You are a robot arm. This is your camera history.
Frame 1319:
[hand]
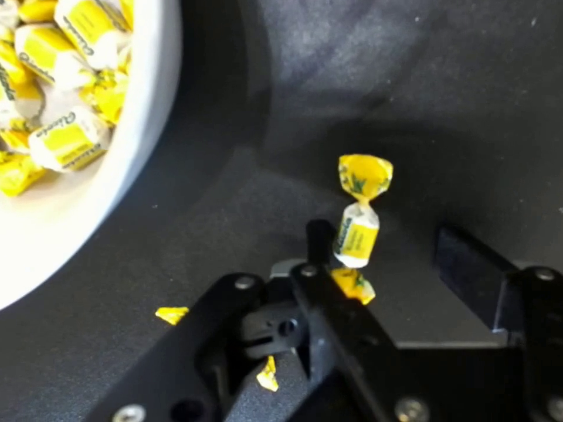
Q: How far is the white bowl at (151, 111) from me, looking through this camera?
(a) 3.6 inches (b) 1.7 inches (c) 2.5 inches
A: (a)
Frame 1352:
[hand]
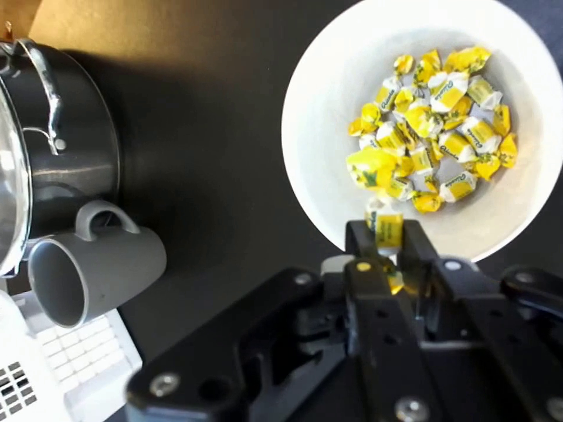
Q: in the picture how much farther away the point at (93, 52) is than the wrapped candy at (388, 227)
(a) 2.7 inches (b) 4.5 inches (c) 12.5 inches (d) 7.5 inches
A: (c)
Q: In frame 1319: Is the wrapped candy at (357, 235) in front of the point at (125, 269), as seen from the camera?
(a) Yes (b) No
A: (a)
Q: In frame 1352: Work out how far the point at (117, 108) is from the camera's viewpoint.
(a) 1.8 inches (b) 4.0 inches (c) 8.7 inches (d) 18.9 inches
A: (d)
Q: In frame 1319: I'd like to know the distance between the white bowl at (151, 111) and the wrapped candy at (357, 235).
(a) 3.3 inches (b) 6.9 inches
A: (a)
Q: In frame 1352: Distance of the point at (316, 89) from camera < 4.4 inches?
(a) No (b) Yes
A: (a)
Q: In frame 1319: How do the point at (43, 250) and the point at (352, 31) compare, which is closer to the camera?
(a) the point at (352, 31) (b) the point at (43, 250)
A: (b)
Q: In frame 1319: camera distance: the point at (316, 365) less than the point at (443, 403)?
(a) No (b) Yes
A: (a)
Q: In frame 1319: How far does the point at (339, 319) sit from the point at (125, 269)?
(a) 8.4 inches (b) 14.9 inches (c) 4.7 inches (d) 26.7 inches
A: (c)
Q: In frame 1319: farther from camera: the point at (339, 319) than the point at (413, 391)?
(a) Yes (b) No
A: (a)
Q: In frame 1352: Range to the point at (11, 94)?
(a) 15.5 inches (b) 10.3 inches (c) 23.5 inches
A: (a)
